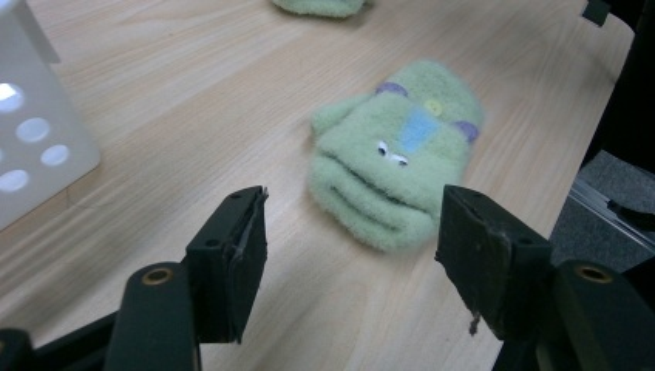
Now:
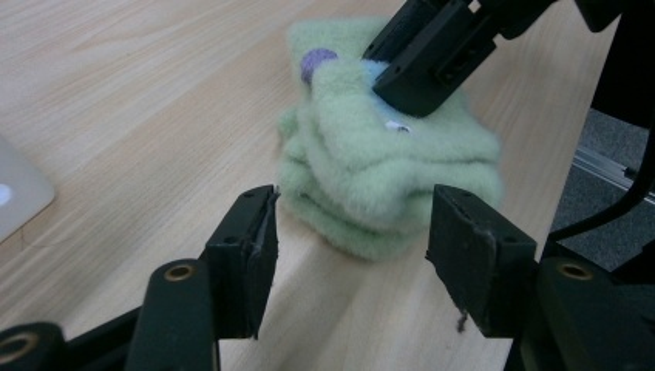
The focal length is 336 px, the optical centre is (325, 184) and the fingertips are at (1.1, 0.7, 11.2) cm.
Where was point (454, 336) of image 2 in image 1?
[454, 330]
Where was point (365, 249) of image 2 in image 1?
[384, 242]
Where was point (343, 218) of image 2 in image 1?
[366, 213]
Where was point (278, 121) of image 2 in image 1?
[312, 117]
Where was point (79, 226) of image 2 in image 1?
[120, 192]
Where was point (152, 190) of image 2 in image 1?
[189, 167]
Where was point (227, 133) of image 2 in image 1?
[261, 122]
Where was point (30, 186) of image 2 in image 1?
[81, 148]
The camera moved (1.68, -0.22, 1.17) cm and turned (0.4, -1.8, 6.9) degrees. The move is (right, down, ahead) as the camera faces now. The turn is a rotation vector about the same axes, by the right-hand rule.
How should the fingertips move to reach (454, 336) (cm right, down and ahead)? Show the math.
In image 1: (454, 330)
Lens distortion: small
With the camera's turn undone = (454, 330) rotated by (-0.4, 1.8, -6.9) degrees = (484, 317)
Disparity in x = 484 - 454 = 30 px
Pixels from centre = 484 - 325 = 159 px
Depth = (focal length × move right - pixels from centre × move ahead) / disparity = (336 × 1.68 - 159 × 1.17) / 30 = (564.48 - 186.03) / 30 = 378.45 / 30 = 12.6 cm
Right of the camera = (x - centre x) × depth / focal length = (454 - 325) × 12.6 / 336 = 4.8 cm
Down from the camera = (y - centre y) × depth / focal length = (336 - 184) × 12.6 / 336 = 5.7 cm
Offset = (right, down, depth) - fingertips = (4.8, 5.7, 12.6) - (1.1, 0.7, 11.2) = (3.7, 5.0, 1.4) cm
Between the fingers? no
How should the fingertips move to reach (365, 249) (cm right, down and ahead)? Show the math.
In image 1: (384, 242)
Lens distortion: small
With the camera's turn undone = (384, 242) rotated by (-0.4, 1.8, -6.9) degrees = (402, 237)
Disparity in x = 402 - 365 = 37 px
Pixels from centre = 402 - 325 = 77 px
Depth = (focal length × move right - pixels from centre × move ahead) / disparity = (336 × 1.68 - 77 × 1.17) / 37 = (564.48 - 90.09) / 37 = 474.39 / 37 = 12.8 cm
Right of the camera = (x - centre x) × depth / focal length = (365 - 325) × 12.8 / 336 = 1.5 cm
Down from the camera = (y - centre y) × depth / focal length = (249 - 184) × 12.8 / 336 = 2.5 cm
Offset = (right, down, depth) - fingertips = (1.5, 2.5, 12.8) - (1.1, 0.7, 11.2) = (0.4, 1.8, 1.6) cm
Between the fingers? no
